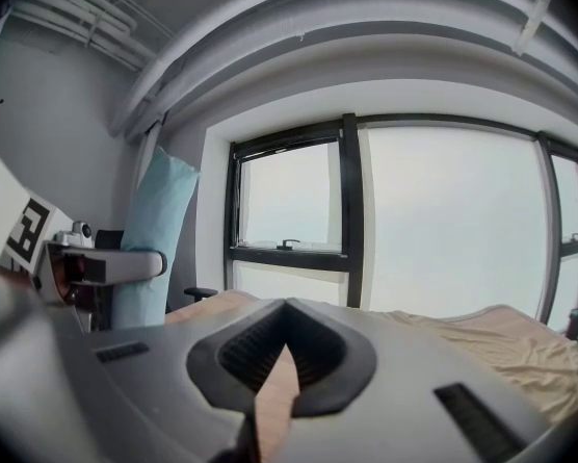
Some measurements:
Depth-wise, of the surface at (313, 212) and the umbrella seen at (160, 238), the nearer is the umbrella seen at (160, 238).
The straight-line distance between the umbrella seen at (160, 238) and the surface at (313, 212) is 92.7 cm.
The surface at (201, 203) appears at a camera distance of 94.4 cm.
The distance of the surface at (215, 182) from the surface at (286, 223) is about 60.0 cm.
Going straight from the surface at (201, 203) to the surface at (266, 75) covers 94.0 cm.
Out of the surface at (286, 223) and the surface at (339, 230), the one further from the camera is the surface at (286, 223).
Looking at the surface at (395, 162) and the surface at (215, 182), the camera sits closer to the surface at (395, 162).
The distance between the camera and the surface at (266, 75) comes out to 71.5 cm.
